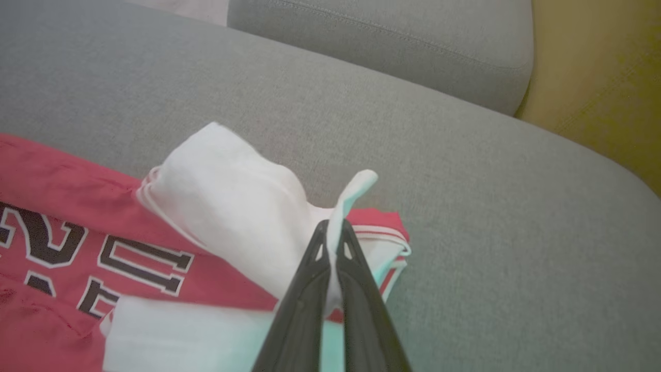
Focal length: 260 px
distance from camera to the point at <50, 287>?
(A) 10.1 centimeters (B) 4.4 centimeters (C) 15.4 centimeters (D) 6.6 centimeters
(C) 15.4 centimeters
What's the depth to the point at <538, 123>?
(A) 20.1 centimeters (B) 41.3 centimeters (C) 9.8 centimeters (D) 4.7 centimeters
(B) 41.3 centimeters
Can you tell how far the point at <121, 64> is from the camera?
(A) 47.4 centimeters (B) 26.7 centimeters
(B) 26.7 centimeters
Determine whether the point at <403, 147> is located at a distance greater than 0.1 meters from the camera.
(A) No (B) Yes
(B) Yes
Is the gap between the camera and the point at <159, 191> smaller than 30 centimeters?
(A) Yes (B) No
(A) Yes
